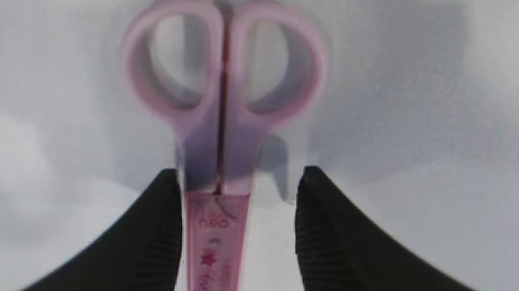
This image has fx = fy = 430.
The alignment correction needed for the scissors at [221, 99] in the gripper's frame is 0.1 inches to the left and 0.9 inches up.
Depth-wise, along the approach, the scissors at [221, 99] lie in front of the fingers by 0.2 inches.
